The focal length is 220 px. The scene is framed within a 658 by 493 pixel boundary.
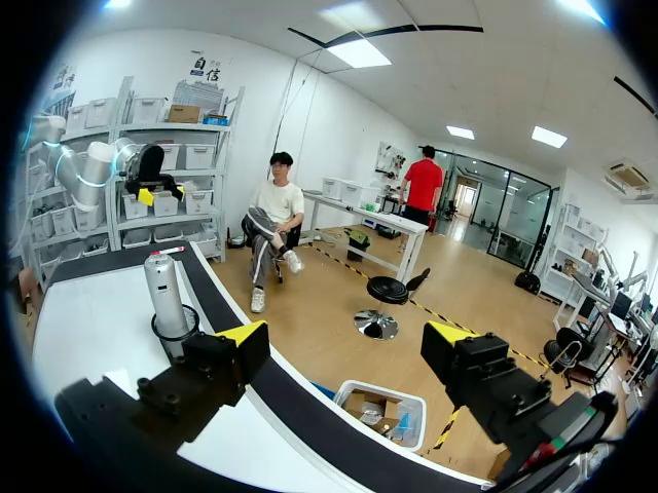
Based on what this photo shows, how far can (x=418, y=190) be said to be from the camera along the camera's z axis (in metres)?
2.985

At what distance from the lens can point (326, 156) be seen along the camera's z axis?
3279mm

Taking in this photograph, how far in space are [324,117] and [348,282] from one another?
2500 mm

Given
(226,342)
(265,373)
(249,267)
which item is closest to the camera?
(226,342)

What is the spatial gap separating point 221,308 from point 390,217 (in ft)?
6.411

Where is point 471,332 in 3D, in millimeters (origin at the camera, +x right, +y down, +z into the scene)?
(1259, 830, 1713)

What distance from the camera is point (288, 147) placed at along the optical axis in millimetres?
2692

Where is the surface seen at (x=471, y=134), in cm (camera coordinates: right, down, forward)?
(295.3, -257.1, 379.7)

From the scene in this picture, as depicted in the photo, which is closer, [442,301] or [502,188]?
[442,301]

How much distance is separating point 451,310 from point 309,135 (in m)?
2.993

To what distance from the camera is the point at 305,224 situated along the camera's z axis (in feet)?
11.217

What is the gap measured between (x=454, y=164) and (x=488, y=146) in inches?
47.85

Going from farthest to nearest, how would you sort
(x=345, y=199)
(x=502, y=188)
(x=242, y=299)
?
(x=502, y=188)
(x=345, y=199)
(x=242, y=299)

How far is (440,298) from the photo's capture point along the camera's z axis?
2.325 metres

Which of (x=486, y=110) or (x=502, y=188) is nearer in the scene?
(x=486, y=110)

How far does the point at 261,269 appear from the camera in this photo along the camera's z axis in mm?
1587

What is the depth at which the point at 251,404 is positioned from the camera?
0.248 m

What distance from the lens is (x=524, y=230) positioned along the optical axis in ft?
14.304

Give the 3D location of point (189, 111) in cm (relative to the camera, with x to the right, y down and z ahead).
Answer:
(-137.1, -122.2, 130.1)

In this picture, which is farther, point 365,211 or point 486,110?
point 486,110

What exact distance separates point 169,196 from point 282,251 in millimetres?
1197

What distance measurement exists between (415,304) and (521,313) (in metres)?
1.789

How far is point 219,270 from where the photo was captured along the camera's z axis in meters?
1.943
